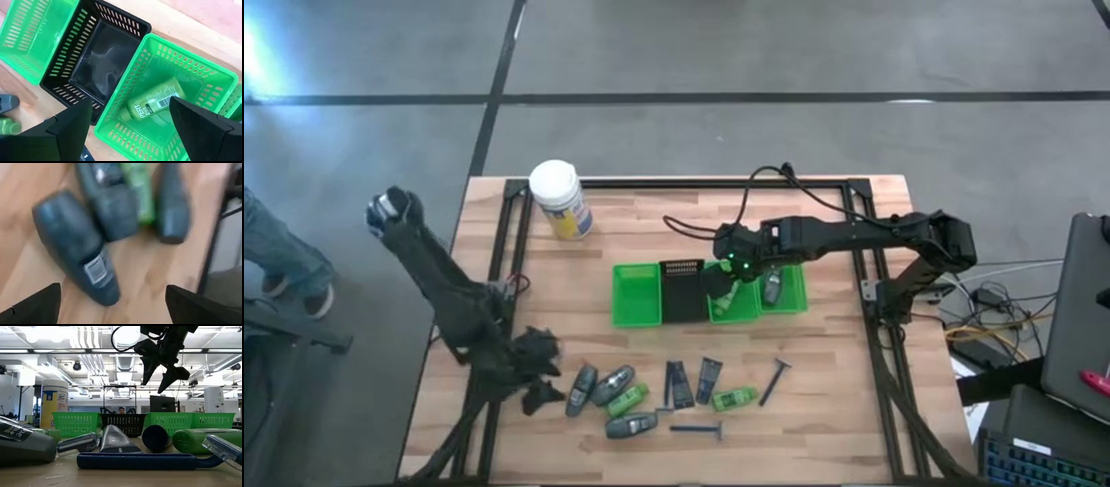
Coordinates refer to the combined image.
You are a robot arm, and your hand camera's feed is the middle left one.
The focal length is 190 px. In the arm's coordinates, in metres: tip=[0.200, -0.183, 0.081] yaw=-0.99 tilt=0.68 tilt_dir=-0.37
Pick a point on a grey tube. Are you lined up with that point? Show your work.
Grey tube: at (78, 246)
Spot straight below the gripper: (61, 281)
Gap right in the image ≈ 0.000 m
Gap up in the image ≈ 0.030 m
Image right, in the arm's axes = (cos(yaw), sin(yaw)) = (cos(-0.99), sin(-0.99)) = (0.549, -0.836)
Image up, in the arm's axes = (-sin(yaw), cos(yaw)) = (0.836, 0.549)
Move = gap right * image right + gap up * image up = 0.000 * (0.549, -0.836) + 0.030 * (0.836, 0.549) = (0.025, 0.016) m
New position = tip + move = (0.200, -0.183) + (0.025, 0.016) = (0.225, -0.167) m
Length of the move = sqrt(0.025^2 + 0.016^2) = 0.030 m
Lined up (within 0.02 m)? 0.030 >= 0.02, so no
